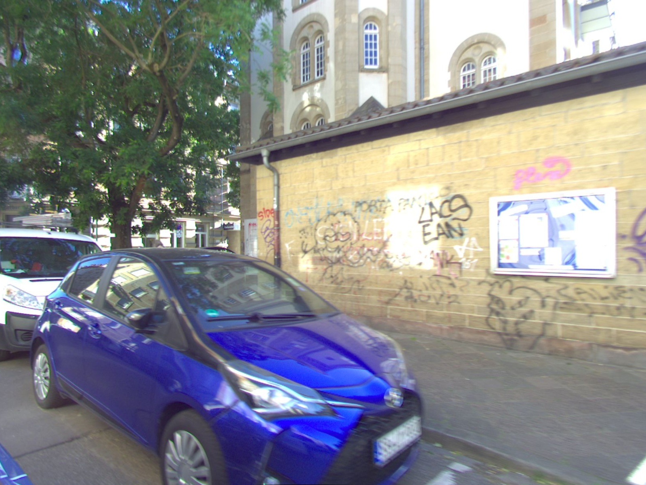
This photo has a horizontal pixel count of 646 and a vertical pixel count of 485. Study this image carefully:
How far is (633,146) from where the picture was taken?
4.72 m

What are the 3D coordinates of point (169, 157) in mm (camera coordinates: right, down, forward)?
(-4746, -2558, 12236)

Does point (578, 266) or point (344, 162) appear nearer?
point (578, 266)

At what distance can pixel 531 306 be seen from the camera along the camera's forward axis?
17.5 feet

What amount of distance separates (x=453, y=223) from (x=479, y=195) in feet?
1.77

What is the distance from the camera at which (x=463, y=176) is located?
5.93 metres

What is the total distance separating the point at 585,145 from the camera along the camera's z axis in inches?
199

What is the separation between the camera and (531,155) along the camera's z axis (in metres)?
5.37

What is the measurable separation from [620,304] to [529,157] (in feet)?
6.55

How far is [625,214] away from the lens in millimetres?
4764

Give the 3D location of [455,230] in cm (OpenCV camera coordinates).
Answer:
(194, -18, 600)

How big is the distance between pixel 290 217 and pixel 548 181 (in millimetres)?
4508

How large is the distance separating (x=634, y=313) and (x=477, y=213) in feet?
6.83

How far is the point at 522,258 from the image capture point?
542cm

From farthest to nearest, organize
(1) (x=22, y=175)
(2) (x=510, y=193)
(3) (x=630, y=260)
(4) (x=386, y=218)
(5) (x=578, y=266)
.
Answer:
1. (1) (x=22, y=175)
2. (4) (x=386, y=218)
3. (2) (x=510, y=193)
4. (5) (x=578, y=266)
5. (3) (x=630, y=260)

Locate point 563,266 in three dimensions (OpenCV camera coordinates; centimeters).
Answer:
(300, 29, 517)

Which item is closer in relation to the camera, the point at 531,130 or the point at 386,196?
the point at 531,130

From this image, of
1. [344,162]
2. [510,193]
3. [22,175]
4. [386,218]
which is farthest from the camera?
[22,175]

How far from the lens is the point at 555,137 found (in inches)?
205

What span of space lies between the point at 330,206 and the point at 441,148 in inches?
88.2

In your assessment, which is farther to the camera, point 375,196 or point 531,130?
point 375,196

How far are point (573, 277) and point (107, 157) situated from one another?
38.4ft

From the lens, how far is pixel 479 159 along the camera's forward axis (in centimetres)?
579
